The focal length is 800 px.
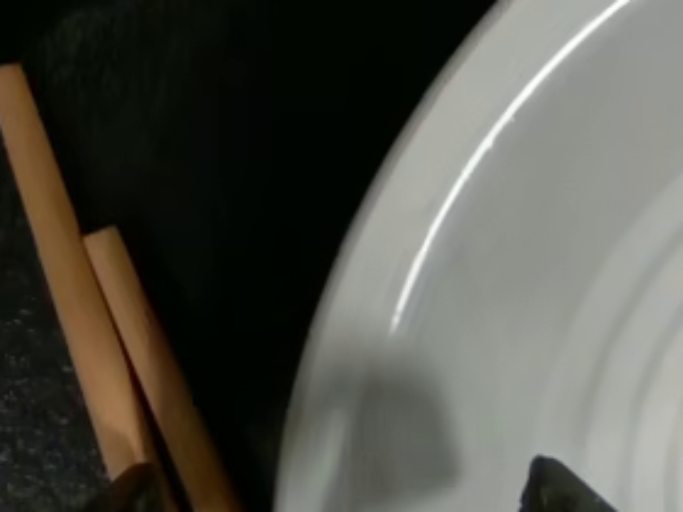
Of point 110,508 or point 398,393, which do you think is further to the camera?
point 398,393

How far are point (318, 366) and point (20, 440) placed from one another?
0.131 feet

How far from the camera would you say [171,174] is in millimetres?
97

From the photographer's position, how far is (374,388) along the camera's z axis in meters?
0.101

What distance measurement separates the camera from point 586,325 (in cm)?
11.3

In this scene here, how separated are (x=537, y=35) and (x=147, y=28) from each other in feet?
0.157

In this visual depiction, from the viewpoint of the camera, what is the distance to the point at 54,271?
0.317 feet

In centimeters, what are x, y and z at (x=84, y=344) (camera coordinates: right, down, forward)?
(-3.2, 1.1, 9.8)

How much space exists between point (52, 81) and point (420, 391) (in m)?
0.060

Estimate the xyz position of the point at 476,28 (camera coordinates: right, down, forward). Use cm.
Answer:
(1.6, -2.8, 9.4)

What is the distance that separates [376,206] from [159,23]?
0.110ft

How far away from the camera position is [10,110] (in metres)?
0.093

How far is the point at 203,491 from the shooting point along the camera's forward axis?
10.1cm

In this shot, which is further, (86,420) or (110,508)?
(86,420)

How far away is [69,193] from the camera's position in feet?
0.317

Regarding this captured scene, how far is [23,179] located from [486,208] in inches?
2.26

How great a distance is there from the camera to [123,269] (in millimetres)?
98

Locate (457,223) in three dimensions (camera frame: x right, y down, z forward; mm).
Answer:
(15, -4, 101)

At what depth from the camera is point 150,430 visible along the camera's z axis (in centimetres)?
10.1

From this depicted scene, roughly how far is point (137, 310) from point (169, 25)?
35mm
